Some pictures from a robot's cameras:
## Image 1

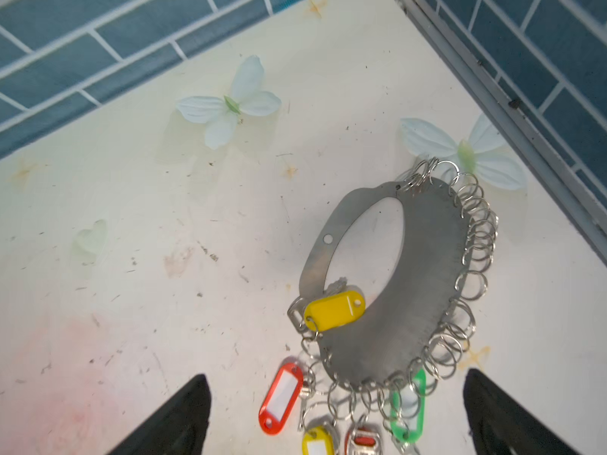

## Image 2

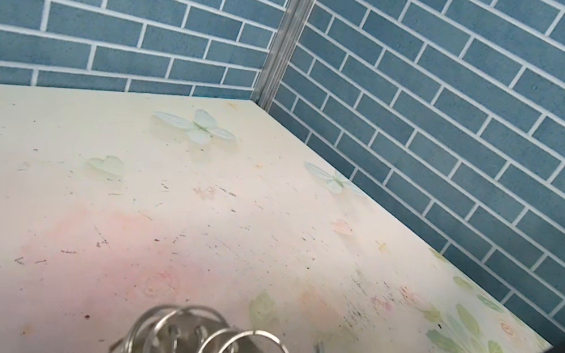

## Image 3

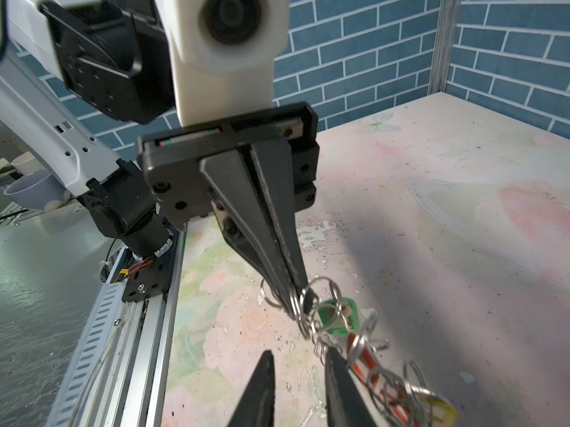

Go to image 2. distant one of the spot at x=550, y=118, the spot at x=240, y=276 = spot at x=550, y=118
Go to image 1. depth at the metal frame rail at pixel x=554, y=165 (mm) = 233
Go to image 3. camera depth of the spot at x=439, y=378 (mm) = 71
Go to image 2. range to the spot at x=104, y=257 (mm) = 322
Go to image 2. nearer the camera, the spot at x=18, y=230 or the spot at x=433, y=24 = spot at x=18, y=230
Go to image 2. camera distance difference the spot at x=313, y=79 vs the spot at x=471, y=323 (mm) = 304
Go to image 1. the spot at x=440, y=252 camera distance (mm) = 194
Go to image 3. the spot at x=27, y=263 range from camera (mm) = 519
